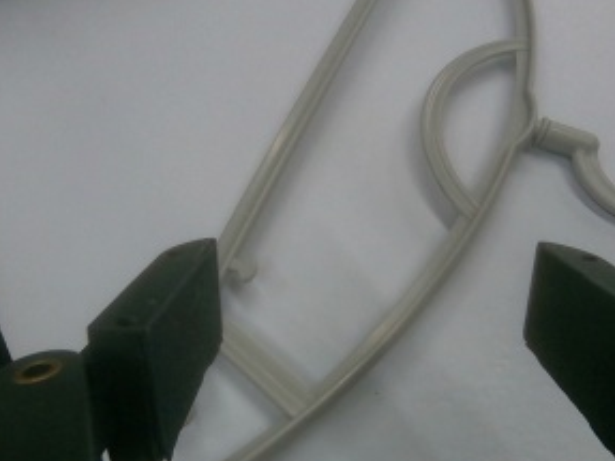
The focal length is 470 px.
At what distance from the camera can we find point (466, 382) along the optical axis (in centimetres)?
16.5

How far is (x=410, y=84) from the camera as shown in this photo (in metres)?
0.24

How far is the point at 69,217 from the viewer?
0.703 feet

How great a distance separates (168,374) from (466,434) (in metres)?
0.12

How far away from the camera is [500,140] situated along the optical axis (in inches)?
8.61

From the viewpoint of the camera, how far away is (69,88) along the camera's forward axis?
0.26 metres

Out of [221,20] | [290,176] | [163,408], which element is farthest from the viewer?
[221,20]

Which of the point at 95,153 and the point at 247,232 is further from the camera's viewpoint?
the point at 95,153

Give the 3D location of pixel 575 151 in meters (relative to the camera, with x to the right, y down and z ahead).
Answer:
(0.121, -0.036, 0.203)

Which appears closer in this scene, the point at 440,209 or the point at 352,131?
the point at 440,209

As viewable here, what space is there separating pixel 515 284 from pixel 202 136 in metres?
0.16

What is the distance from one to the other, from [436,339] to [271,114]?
0.447ft

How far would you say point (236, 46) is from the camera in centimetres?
26.6

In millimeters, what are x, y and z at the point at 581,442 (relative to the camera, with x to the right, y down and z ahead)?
(93, 72, 152)

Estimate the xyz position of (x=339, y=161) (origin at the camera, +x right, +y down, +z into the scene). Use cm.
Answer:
(1.5, -3.2, 21.9)

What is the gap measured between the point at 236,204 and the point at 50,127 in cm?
11.2

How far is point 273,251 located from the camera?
0.649 ft

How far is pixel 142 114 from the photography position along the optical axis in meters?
0.24

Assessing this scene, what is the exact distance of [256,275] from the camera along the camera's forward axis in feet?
0.63

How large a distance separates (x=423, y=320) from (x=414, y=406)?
3.2 centimetres

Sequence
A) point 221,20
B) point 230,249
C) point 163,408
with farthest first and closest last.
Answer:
point 221,20
point 230,249
point 163,408

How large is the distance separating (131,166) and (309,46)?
0.384 ft

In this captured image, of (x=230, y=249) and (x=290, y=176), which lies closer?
(x=230, y=249)
